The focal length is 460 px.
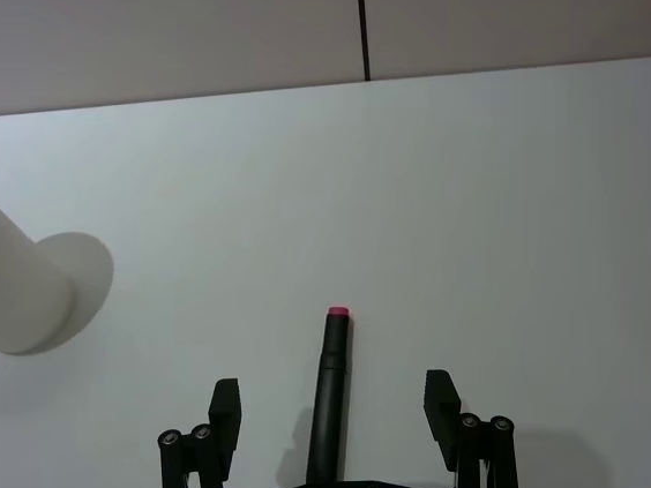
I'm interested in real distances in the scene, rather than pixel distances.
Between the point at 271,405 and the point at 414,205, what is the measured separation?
15.8 centimetres

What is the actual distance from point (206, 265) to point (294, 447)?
0.131m

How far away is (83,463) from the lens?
0.251 m

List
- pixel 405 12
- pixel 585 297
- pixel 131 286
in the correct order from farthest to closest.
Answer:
pixel 405 12 → pixel 131 286 → pixel 585 297

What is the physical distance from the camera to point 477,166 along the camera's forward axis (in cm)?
31.7

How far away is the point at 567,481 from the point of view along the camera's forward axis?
0.727ft

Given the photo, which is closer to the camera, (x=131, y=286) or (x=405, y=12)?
(x=131, y=286)

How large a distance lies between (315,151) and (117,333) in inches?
7.38

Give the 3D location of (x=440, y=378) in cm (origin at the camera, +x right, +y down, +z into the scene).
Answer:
(4.0, 4.7, 15.8)

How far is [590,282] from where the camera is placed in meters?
0.268

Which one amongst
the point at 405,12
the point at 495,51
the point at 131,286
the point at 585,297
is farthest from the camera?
the point at 495,51

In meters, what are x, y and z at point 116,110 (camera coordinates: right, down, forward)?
(-0.187, -0.119, 0.405)

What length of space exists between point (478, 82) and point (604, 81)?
0.089 metres

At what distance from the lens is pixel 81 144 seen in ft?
1.270

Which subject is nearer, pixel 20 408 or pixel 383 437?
pixel 383 437

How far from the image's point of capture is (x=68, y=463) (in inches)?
9.91

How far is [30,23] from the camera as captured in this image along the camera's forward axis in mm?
343

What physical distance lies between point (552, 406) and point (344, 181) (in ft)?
0.625

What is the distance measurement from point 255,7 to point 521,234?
0.796ft

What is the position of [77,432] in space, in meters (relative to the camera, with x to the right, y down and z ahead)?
(-0.145, 0.110, 0.259)

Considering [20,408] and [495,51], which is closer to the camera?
[20,408]

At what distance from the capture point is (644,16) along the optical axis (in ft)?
1.054

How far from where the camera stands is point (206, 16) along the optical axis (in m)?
0.335
